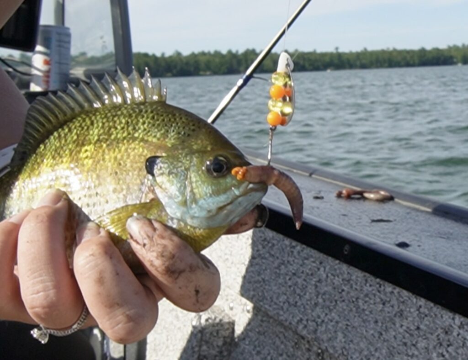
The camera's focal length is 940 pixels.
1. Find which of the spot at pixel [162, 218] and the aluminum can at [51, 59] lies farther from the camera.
Seen from the camera, of the spot at pixel [162, 218] and the aluminum can at [51, 59] the further one is the aluminum can at [51, 59].
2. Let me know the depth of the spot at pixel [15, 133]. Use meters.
In camera coordinates, the spot at pixel [15, 133] has a depth of 1.088 m.
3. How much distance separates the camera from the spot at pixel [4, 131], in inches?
The z-distance from the camera to the spot at pixel [4, 131] is 42.7 in.
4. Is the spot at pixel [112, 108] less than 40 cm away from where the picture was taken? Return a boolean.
False
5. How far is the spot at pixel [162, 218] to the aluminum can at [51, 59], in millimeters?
The straight-line distance between the spot at pixel [162, 218] and the aluminum can at [51, 59] is 926 mm.
